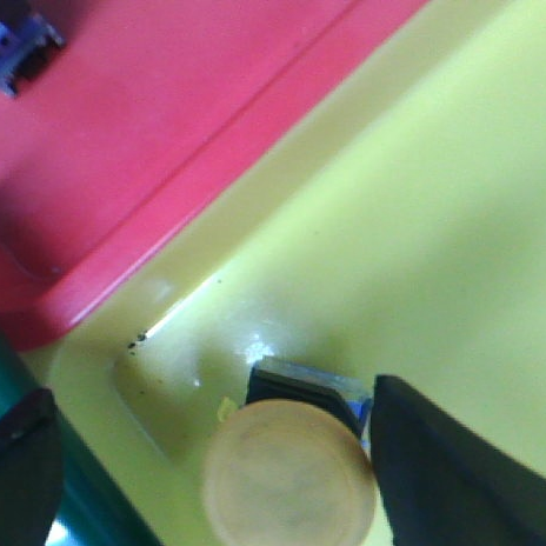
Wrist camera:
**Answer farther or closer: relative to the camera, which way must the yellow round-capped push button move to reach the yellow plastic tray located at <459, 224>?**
farther

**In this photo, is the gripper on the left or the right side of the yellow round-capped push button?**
left

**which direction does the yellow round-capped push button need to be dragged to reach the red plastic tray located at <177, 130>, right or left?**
left

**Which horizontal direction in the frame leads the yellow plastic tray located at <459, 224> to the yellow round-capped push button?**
left

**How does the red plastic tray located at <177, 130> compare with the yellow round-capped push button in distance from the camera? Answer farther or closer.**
farther

